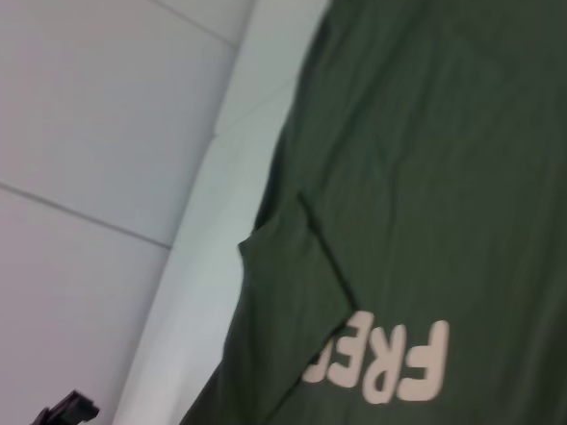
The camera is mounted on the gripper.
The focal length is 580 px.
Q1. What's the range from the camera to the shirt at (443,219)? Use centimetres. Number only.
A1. 37.1

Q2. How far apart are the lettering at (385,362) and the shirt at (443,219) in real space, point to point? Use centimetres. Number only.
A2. 9.8

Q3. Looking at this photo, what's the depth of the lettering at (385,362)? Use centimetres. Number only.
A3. 37.0

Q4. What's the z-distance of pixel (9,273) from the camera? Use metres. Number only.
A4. 0.861

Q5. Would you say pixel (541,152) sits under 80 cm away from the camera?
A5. Yes.

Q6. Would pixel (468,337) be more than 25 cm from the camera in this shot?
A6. Yes.

